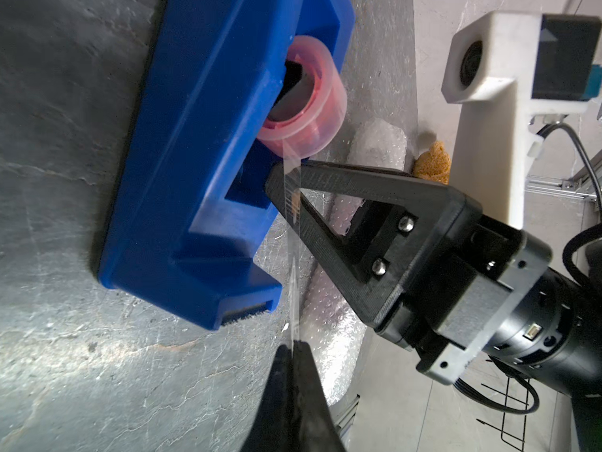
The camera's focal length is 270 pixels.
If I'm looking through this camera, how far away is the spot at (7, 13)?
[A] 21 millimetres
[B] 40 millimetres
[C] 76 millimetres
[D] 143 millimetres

C

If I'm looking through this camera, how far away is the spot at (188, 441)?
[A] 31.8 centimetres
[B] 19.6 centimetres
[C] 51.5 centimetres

B

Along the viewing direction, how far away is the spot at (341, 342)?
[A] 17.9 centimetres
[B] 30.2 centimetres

B

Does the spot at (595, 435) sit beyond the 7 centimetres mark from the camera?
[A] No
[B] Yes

B

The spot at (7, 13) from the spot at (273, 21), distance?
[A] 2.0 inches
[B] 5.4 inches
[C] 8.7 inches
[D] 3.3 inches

D

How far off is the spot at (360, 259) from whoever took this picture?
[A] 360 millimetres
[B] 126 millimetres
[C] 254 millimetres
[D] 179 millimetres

B

